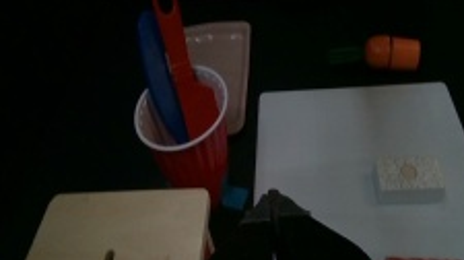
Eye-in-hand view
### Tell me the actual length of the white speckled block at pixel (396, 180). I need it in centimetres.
about 7.2 cm

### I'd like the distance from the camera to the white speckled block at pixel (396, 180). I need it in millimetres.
about 364 mm

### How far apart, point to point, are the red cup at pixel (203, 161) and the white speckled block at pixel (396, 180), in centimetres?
about 21.5 cm

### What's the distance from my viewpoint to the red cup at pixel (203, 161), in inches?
about 13.2 in

